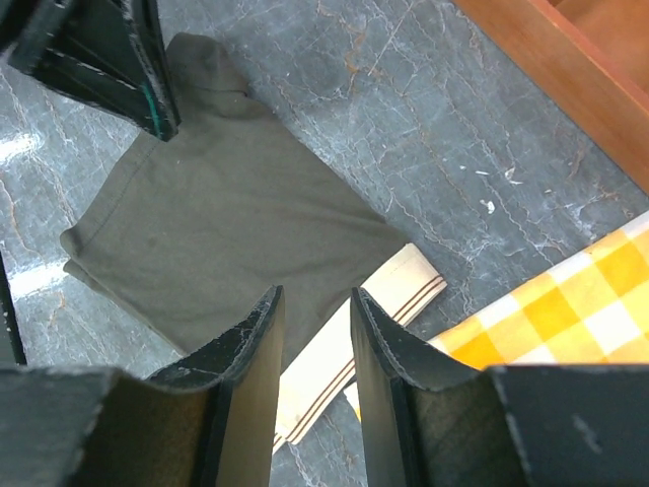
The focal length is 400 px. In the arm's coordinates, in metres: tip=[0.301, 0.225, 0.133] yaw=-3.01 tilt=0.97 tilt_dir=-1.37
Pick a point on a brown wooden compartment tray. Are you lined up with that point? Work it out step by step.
Brown wooden compartment tray: pixel (582, 50)
Going straight down, the gripper lands at: (336, 294)
Gap right in the picture ≈ 0.137 m
Gap up in the picture ≈ 0.130 m
Picture right, in the arm's axes = (cos(yaw), sin(yaw)) = (cos(-3.01), sin(-3.01)) = (-0.991, -0.131)
Picture up, in the arm's axes = (-sin(yaw), cos(yaw)) = (0.131, -0.991)
Move = gap right * picture right + gap up * picture up = 0.137 * (-0.991, -0.131) + 0.130 * (0.131, -0.991) = (-0.119, -0.147) m
New position = tip + move = (0.301, 0.225) + (-0.119, -0.147) = (0.182, 0.078) m
Length of the move = sqrt((-0.119)^2 + (-0.147)^2) = 0.189 m
Lined up (within 0.02 m)? 0.189 >= 0.02, so no
